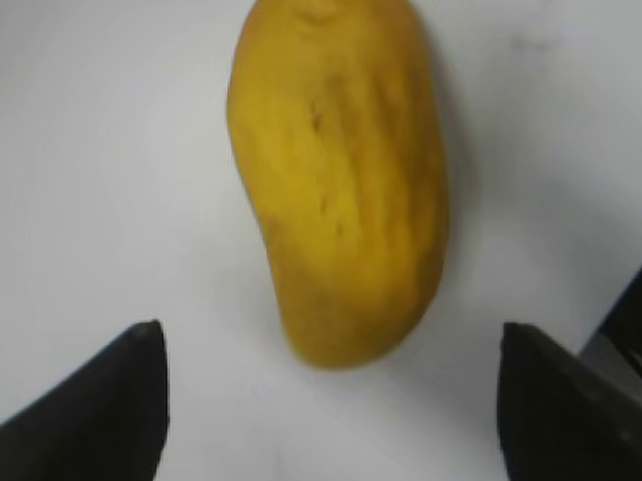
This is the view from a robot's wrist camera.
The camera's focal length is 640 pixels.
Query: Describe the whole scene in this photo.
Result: A blurry, yellow-orange, rounded oblong object that looks like a mango lies on a plain whitish-grey surface. Dark shapes, probably the gripper's fingers, show at the lower left and lower right corners. Another dark area is visible at the right edge.
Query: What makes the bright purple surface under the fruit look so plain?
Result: The surface is not purple; it is a plain whitish-grey.
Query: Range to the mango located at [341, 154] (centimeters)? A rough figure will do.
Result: 16 cm
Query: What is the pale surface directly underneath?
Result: The yellow fruit-like object
